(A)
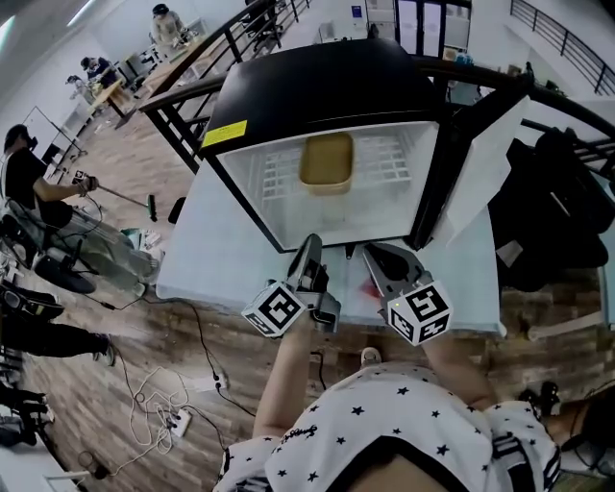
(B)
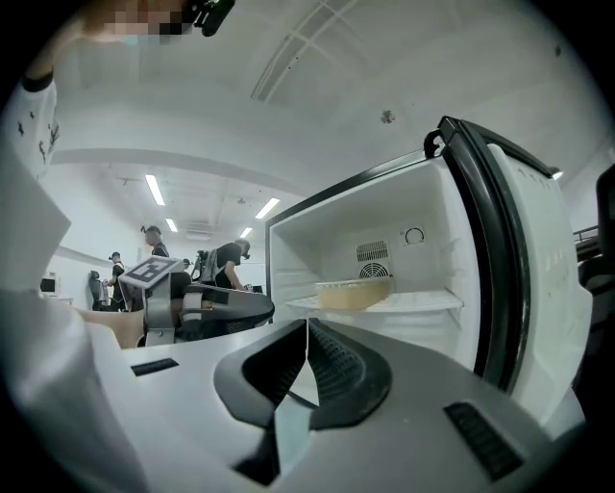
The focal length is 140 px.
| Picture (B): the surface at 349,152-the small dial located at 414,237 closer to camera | the small dial located at 414,237 |
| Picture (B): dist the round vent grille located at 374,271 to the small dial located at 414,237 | 13.7 centimeters |
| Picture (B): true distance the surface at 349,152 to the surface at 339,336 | 284.8 centimeters |
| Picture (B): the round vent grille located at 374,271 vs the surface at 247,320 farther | the round vent grille located at 374,271 |
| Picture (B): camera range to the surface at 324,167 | 191.3 centimeters |
